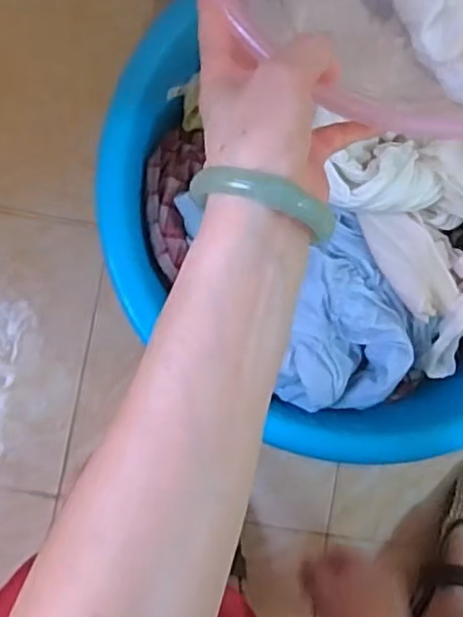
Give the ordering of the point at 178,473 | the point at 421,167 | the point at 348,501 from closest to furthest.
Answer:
1. the point at 178,473
2. the point at 421,167
3. the point at 348,501

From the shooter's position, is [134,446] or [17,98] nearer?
[134,446]

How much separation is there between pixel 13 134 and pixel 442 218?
48.6 centimetres

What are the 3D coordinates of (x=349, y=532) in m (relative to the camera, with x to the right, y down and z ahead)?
(0.136, 0.251, 0.755)

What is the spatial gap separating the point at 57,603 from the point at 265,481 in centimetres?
51.7

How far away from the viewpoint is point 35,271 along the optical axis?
0.784 meters

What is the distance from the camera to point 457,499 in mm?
731

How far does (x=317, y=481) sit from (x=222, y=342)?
52.1cm

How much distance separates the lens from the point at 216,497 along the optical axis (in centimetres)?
28.0

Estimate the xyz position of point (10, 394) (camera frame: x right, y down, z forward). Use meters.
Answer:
(-0.238, 0.093, 0.784)

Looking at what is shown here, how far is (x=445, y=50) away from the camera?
1.331ft

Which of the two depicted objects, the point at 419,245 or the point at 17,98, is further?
the point at 17,98

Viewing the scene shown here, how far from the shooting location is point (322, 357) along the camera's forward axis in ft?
1.943

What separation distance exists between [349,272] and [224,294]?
1.038ft

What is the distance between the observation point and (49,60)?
0.766 meters

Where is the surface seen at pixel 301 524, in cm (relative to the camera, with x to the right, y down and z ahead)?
(8.2, 24.2, 76.0)

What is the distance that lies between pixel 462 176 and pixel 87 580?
438 millimetres

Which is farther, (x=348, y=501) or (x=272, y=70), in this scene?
(x=348, y=501)

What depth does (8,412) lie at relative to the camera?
78.2 cm

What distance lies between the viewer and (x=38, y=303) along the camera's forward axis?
78.6 cm

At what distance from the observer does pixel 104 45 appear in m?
0.774

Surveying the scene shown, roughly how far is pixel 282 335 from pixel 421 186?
30.9 centimetres

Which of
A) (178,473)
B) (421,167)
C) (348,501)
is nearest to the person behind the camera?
(178,473)
